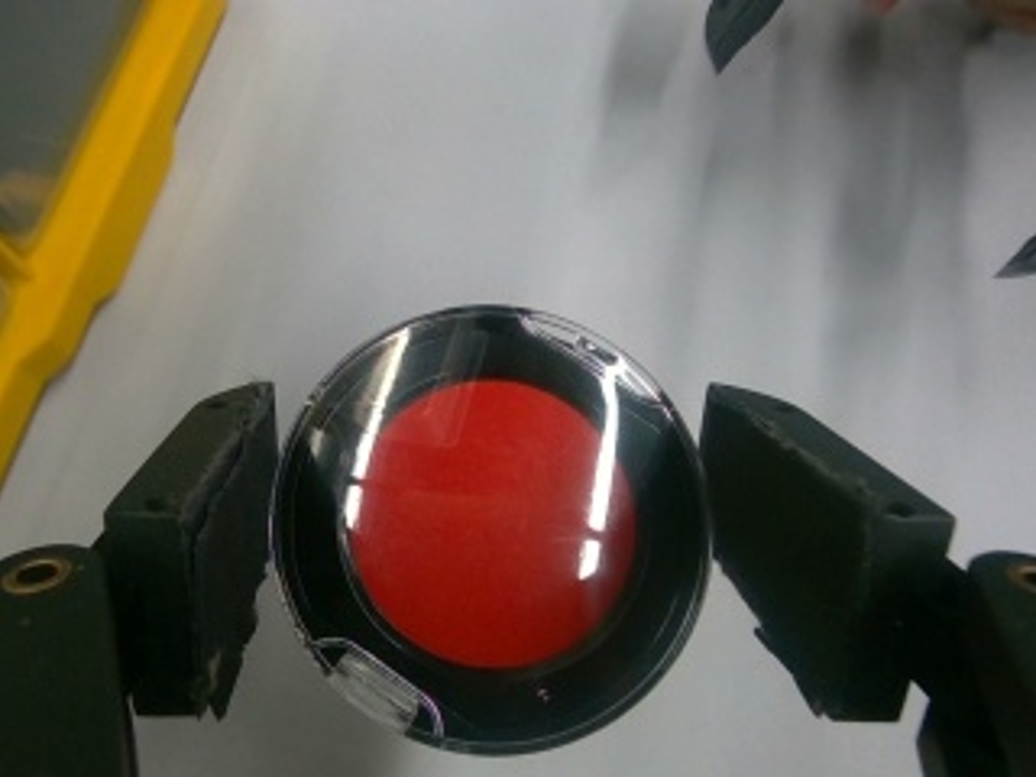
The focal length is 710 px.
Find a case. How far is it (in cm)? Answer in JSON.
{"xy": [487, 526], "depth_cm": 8.4}
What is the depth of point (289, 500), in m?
0.084
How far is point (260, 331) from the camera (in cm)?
20.7
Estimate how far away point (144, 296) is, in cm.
21.0
